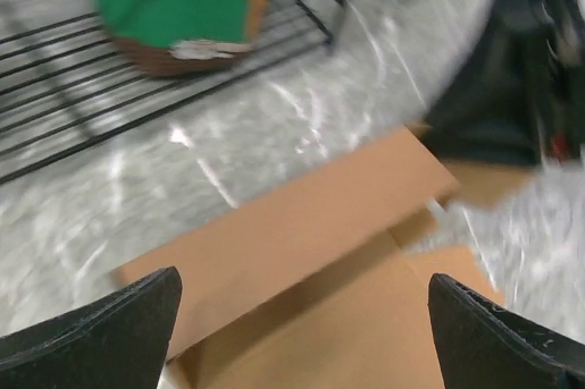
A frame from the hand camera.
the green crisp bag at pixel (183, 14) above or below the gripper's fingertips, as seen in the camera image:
above
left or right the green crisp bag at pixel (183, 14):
left
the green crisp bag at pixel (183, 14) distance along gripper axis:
19.7 cm
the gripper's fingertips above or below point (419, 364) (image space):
above
